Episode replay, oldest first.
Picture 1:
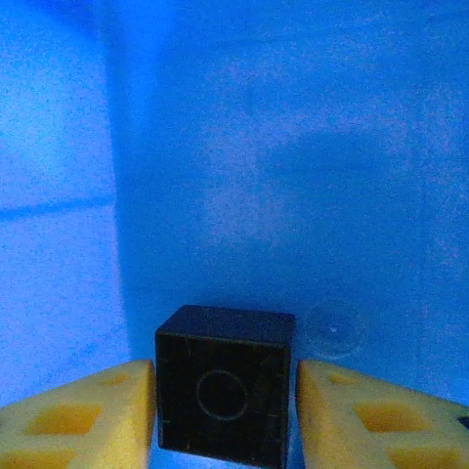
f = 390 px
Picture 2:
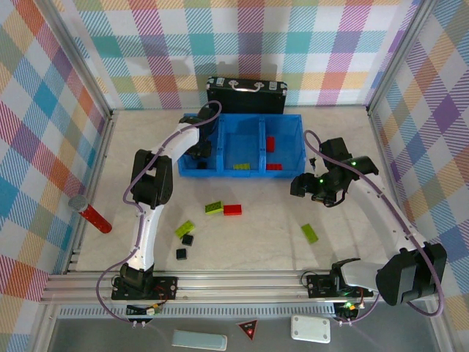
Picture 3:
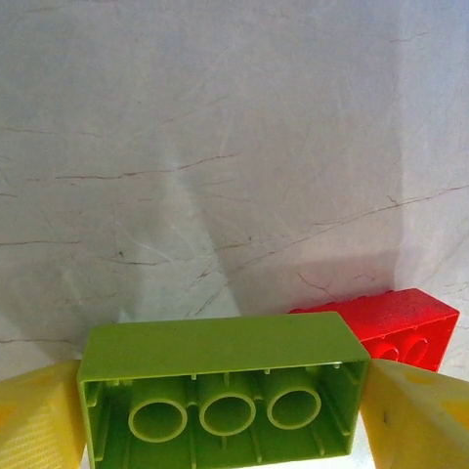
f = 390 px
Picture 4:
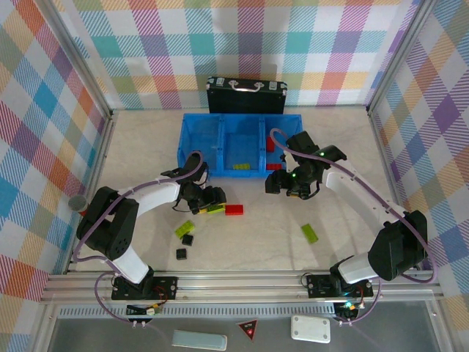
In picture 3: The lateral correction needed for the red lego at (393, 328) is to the right.
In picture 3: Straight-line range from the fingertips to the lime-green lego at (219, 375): 1 centimetre.
